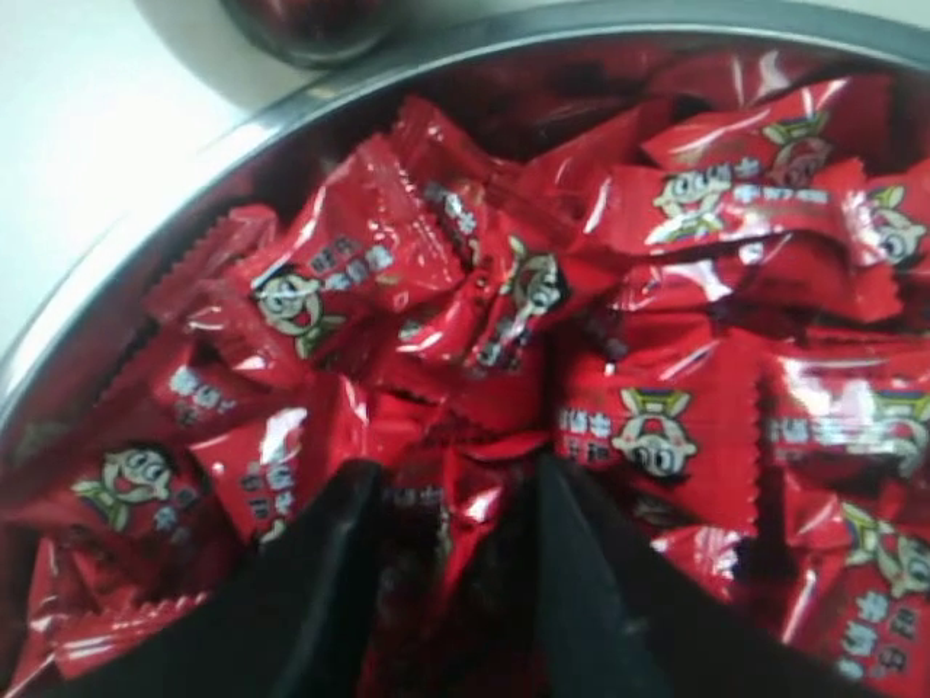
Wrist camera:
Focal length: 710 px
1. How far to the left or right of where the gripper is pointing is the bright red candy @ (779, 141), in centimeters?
Just about 5.6 cm right.
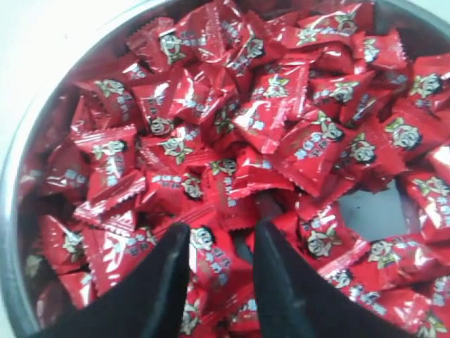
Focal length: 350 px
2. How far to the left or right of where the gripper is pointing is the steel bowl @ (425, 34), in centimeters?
Just about 10.2 cm right.
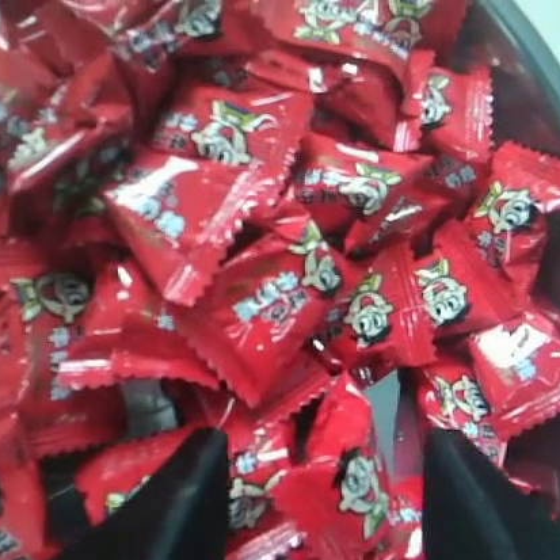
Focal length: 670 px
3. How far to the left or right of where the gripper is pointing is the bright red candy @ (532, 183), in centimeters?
Just about 5.0 cm right.
